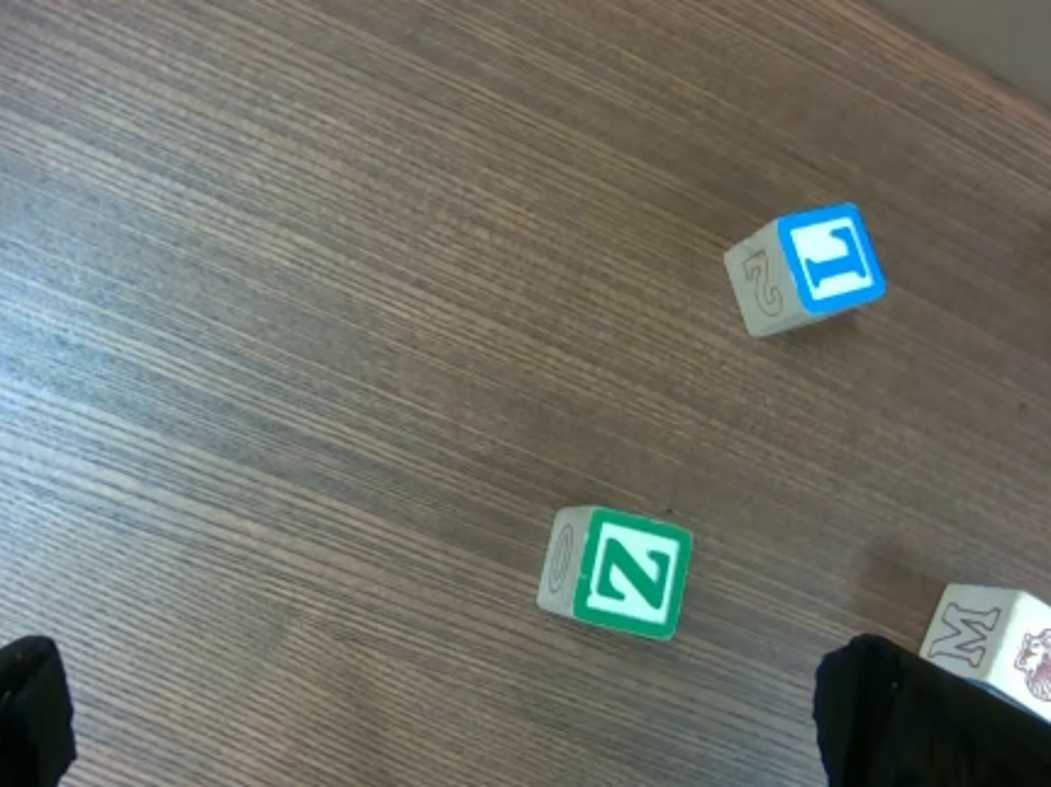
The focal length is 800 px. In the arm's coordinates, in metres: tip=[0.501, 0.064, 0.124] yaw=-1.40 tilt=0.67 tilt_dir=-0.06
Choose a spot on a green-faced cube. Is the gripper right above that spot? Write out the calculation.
Green-faced cube: at (615, 566)
Spot straight below the gripper: (368, 607)
Gap right in the image: about 0.062 m
Gap up in the image: about 0.012 m
Image right, in the arm's axes = (cos(yaw), sin(yaw)) = (cos(-1.40), sin(-1.40)) = (0.170, -0.985)
Image up, in the arm's axes = (-sin(yaw), cos(yaw)) = (0.985, 0.170)
Move = gap right * image right + gap up * image up = 0.062 * (0.170, -0.985) + 0.012 * (0.985, 0.170) = (0.022, -0.059) m
New position = tip + move = (0.501, 0.064) + (0.022, -0.059) = (0.523, 0.005) m
Distance to move = sqrt(0.022^2 + (-0.059)^2) = 0.063 m
Lined up (within 0.02 m)? 0.063 >= 0.02, so no
